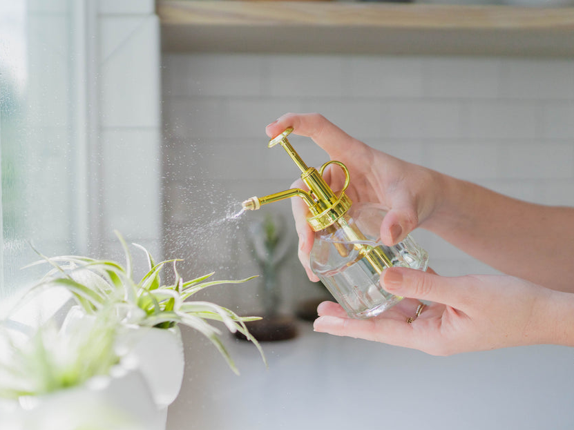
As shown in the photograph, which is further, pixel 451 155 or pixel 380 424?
pixel 451 155

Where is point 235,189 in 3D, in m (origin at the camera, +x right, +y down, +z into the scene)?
(-0.08, -0.04, 0.80)

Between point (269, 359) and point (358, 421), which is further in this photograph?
point (269, 359)

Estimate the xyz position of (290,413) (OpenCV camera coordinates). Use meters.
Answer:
(0.00, 0.20, 0.55)

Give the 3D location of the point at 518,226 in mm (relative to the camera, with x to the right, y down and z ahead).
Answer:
(274, 14, 644)

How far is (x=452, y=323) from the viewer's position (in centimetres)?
42

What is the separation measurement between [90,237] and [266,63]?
1.23 feet

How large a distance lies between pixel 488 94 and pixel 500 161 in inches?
4.5

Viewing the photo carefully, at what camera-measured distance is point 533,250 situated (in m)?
0.66

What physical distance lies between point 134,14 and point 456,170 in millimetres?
560

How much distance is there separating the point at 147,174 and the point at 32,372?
473 millimetres

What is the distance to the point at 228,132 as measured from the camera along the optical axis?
80 cm

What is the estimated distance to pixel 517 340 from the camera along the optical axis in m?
0.42

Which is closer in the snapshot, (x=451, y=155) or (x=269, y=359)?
(x=269, y=359)

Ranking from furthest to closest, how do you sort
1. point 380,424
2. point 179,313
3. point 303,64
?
point 303,64 > point 380,424 > point 179,313

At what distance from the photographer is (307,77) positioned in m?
0.84

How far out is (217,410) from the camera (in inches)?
22.0

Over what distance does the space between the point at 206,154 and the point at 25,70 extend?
341 millimetres

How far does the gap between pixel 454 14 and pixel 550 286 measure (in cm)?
37

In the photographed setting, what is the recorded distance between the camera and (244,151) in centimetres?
80

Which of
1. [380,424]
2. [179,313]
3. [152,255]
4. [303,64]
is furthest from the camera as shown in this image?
[303,64]

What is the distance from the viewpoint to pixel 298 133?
20.2 inches

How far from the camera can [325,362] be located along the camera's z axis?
70 cm
